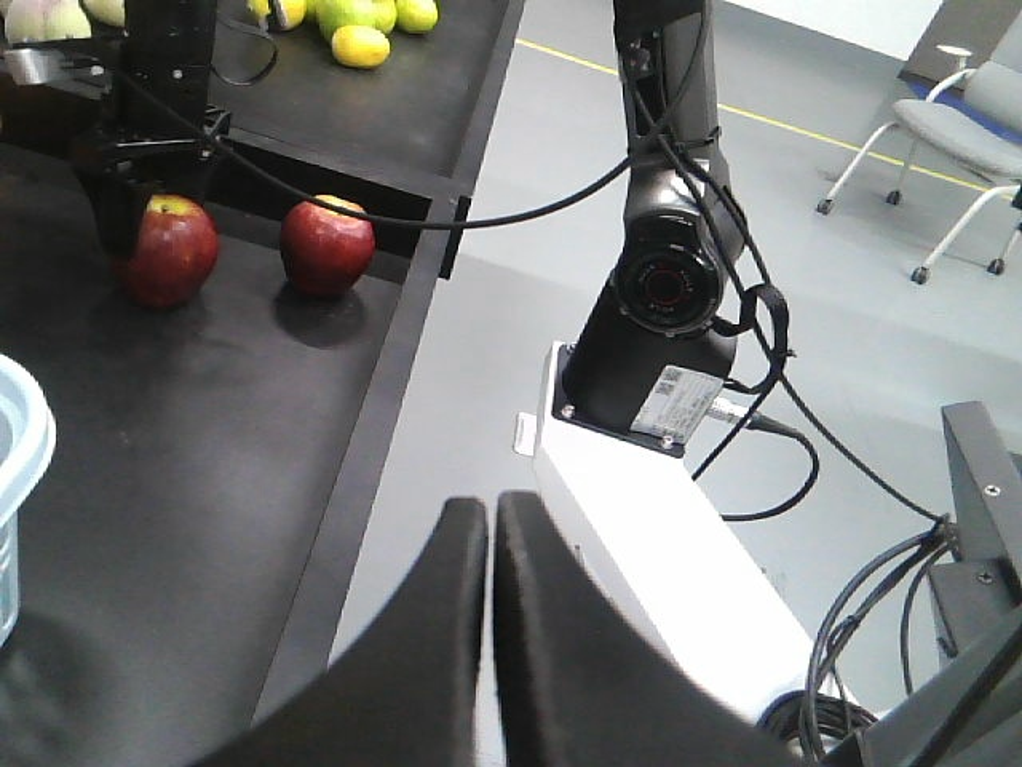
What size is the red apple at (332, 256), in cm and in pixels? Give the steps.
Real size: about 7.2 cm
Opposite edges: (280, 239), (365, 267)
Size in pixels = sqrt((365 - 280)^2 + (267 - 239)^2) = 89 px
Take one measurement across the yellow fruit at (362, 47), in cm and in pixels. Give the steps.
Real size: about 7.7 cm
Opposite edges: (331, 47), (388, 47)
Size in pixels = 388 - 331 = 57 px
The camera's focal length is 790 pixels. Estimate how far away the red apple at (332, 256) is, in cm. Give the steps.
Distance = focal length * real size / size in pixels = 790 * 7.2 / 89 = 63.9 cm
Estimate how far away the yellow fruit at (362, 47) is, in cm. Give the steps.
Distance = focal length * real size / size in pixels = 790 * 7.7 / 57 = 106.7 cm
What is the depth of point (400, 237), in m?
0.76
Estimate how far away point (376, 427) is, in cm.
49.6
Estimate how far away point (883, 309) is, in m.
2.56
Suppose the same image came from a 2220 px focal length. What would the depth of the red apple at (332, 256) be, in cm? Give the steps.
Distance = focal length * real size / size in pixels = 2220 * 7.2 / 89 = 179.6 cm
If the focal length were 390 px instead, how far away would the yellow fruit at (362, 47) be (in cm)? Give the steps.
Distance = focal length * real size / size in pixels = 390 * 7.7 / 57 = 52.7 cm
